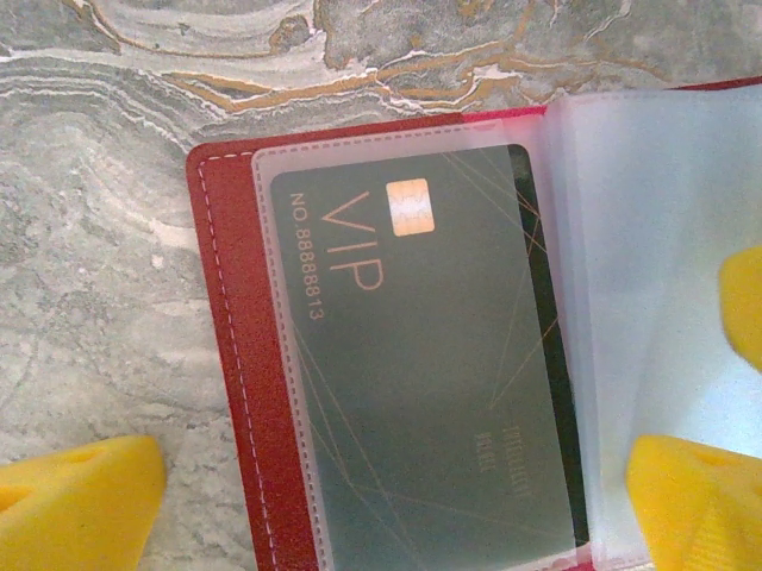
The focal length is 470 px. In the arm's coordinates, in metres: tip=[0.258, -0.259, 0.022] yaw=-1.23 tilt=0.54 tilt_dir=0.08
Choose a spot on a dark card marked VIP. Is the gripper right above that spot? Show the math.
Dark card marked VIP: at (416, 381)
Spot straight below the gripper: (393, 461)
Offset right in the picture ~ 0.004 m
Offset up in the picture ~ 0.017 m
Picture right, in the arm's axes = (cos(yaw), sin(yaw)) = (cos(-1.23), sin(-1.23)) = (0.334, -0.942)
Picture up, in the arm's axes = (-sin(yaw), cos(yaw)) = (0.942, 0.334)
Move = offset right * picture right + offset up * picture up = 0.004 * (0.334, -0.942) + 0.017 * (0.942, 0.334) = (0.017, 0.002) m
New position = tip + move = (0.258, -0.259) + (0.017, 0.002) = (0.275, -0.257) m
Distance to move = sqrt(0.017**2 + 0.002**2) = 0.017 m
Lined up (within 0.02 m)? 0.017 < 0.02, so yes
